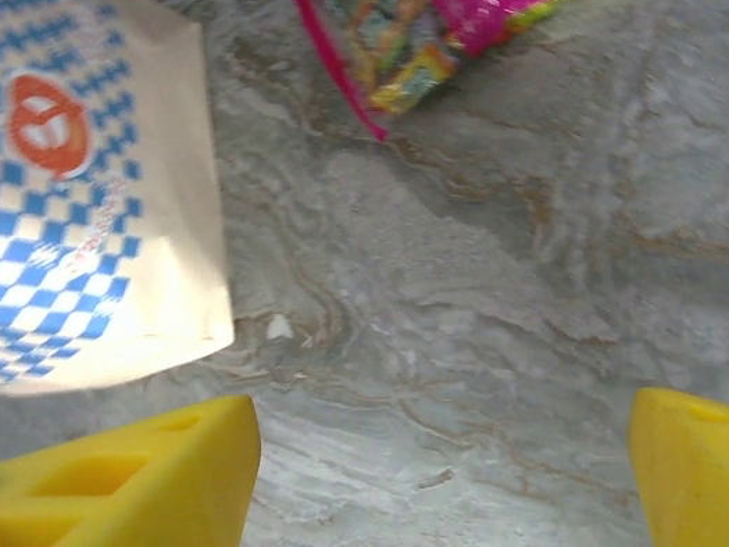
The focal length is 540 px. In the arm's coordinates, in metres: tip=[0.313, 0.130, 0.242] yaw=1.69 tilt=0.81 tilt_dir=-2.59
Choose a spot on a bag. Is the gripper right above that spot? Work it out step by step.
Bag: pixel (110, 296)
Going straight down, the gripper lands at: (612, 381)
Error right in the picture ≈ -0.249 m
Error up in the picture ≈ 0.049 m
Picture right, in the arm's axes = (cos(yaw), sin(yaw)) = (cos(1.69), sin(1.69)) = (-0.119, 0.993)
Picture up, in the arm's axes = (-sin(yaw), cos(yaw)) = (-0.993, -0.119)
Move = error right × picture right + error up × picture up = -0.249 × (-0.119, 0.993) + 0.049 × (-0.993, -0.119) = (-0.019, -0.253) m
Target = tip + move = (0.313, 0.130) + (-0.019, -0.253) = (0.294, -0.123) m
Distance to move = √((-0.019)² + (-0.253)²) = 0.254 m
Lined up (within 0.02 m)? 0.254 ≥ 0.02, so no
